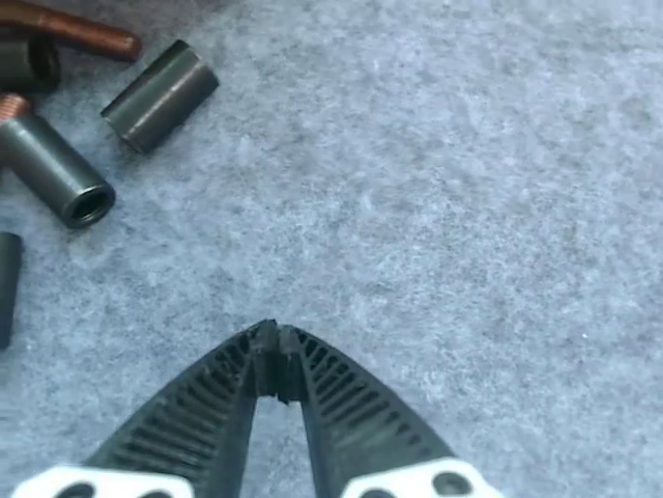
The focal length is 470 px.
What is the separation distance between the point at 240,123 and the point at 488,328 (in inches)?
4.03

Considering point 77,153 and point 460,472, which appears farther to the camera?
point 77,153

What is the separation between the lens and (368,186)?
0.150 metres

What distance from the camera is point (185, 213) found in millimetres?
149

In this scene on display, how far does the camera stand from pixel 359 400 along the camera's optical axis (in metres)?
0.097

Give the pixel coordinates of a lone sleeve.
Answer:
(161, 95)

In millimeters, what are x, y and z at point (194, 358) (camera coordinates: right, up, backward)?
(-43, -32, -140)

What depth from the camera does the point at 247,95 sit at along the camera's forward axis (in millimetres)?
156

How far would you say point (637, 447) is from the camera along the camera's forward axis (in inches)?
5.36

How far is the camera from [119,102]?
0.138 m

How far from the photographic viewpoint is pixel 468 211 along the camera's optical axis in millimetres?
149

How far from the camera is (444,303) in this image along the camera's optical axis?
144 mm

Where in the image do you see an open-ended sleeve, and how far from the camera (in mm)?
[52, 171], 138 mm

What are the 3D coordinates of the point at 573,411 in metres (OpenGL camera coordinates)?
(0.069, -0.047, -0.138)

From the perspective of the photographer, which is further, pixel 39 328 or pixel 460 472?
pixel 39 328

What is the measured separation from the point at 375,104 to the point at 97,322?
0.111 meters

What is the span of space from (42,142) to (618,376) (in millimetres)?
185

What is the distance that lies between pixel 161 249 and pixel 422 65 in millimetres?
105
